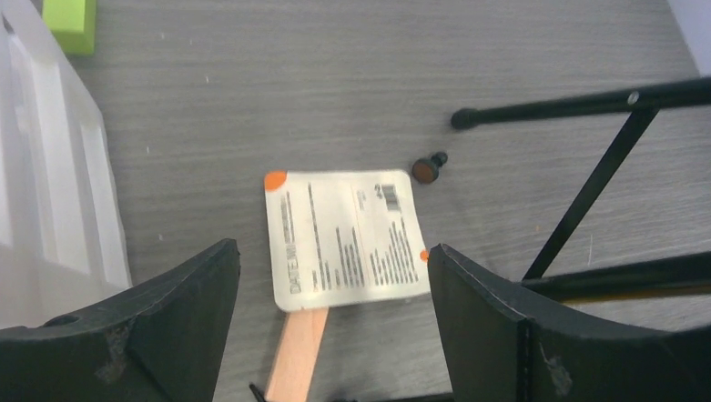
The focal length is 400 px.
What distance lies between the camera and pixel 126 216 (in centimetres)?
24.6

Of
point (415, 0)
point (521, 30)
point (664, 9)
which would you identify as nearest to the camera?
point (415, 0)

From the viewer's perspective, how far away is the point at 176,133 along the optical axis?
271 mm

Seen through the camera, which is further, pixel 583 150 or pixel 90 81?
pixel 583 150

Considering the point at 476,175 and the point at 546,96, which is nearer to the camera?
the point at 476,175

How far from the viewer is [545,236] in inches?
13.23

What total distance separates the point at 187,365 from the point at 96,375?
4.0 centimetres

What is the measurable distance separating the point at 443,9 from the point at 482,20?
1.64 inches

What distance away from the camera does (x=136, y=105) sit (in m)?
0.269

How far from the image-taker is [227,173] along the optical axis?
27.3 centimetres

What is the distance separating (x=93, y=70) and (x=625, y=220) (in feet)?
1.497

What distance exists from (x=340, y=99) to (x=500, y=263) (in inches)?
7.19

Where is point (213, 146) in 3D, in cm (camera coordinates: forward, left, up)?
(27.6, 10.1, 3.8)

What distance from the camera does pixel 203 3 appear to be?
30.7cm

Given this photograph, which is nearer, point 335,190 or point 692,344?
point 692,344

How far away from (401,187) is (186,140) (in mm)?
161

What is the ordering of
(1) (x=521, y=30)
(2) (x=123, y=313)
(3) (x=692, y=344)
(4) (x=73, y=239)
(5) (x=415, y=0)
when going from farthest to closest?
(1) (x=521, y=30) → (5) (x=415, y=0) → (4) (x=73, y=239) → (2) (x=123, y=313) → (3) (x=692, y=344)

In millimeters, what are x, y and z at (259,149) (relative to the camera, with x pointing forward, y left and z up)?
(286, 70, 37)

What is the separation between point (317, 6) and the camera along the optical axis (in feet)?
1.110

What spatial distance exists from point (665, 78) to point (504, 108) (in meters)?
0.295

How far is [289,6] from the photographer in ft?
1.083

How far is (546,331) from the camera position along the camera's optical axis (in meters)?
0.068

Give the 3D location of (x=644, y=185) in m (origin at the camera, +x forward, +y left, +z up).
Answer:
(0.387, -0.278, 0.014)
